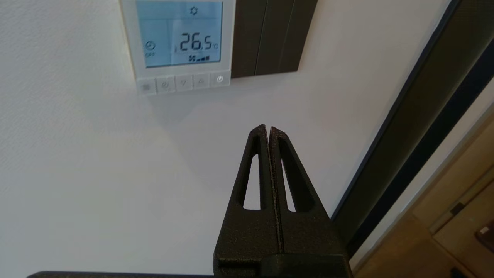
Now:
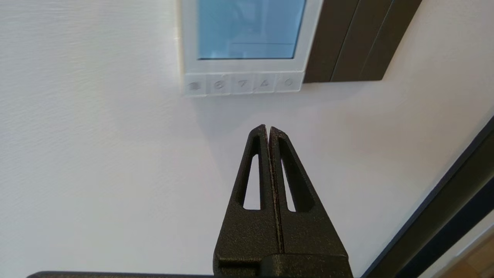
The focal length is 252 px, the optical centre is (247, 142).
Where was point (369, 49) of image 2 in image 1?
[281, 49]
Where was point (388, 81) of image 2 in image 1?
[303, 71]
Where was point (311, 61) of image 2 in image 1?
[236, 61]
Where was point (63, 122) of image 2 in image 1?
[41, 124]
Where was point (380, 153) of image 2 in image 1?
[311, 128]
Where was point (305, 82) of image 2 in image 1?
[233, 77]
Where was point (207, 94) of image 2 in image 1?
[156, 92]
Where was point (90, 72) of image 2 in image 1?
[60, 83]
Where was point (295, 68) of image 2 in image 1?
[223, 68]
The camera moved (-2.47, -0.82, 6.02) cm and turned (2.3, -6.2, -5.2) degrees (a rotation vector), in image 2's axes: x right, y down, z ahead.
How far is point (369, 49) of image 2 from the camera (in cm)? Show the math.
Same point in image 1: (281, 49)
Lens distortion: small
Corrected for the turn = (281, 49) rotated by (-2.3, 6.2, 5.2) degrees = (317, 63)
Shift in x = 317 - 369 = -52 px
Pixels from centre = 317 - 247 = 70 px
Depth = (focal length · move right - pixels from centre · move ahead) / shift = (252 · (-2.47) - 70 · 6.02) / (-52) = (-622.44 - 421.4) / (-52) = -1043.84 / (-52) = 20.1 cm
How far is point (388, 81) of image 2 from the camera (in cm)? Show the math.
Same point in image 1: (303, 71)
Lens distortion: small
Corrected for the turn = (303, 71) rotated by (-2.3, 6.2, 5.2) degrees = (338, 86)
Shift in x = 338 - 388 = -50 px
Pixels from centre = 338 - 247 = 91 px
Depth = (focal length · move right - pixels from centre · move ahead) / shift = (252 · (-2.47) - 91 · 6.02) / (-50) = (-622.44 - 547.82) / (-50) = -1170.26 / (-50) = 23.4 cm
